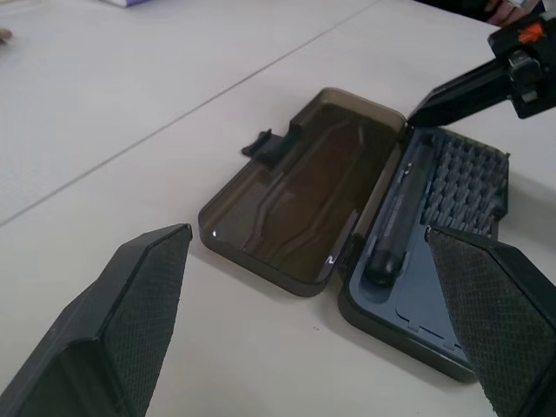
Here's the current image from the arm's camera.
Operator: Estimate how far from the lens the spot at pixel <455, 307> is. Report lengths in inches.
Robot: Roughly 3.4 in.
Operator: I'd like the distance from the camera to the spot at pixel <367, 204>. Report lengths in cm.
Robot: Roughly 23.5 cm.
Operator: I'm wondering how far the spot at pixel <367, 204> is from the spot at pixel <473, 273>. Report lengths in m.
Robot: About 0.158 m, straight-line.
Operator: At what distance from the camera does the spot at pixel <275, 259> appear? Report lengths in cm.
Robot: Depth: 19.3 cm.
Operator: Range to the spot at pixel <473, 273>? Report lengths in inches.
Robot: Around 3.1 in.
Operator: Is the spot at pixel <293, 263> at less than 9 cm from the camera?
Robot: No
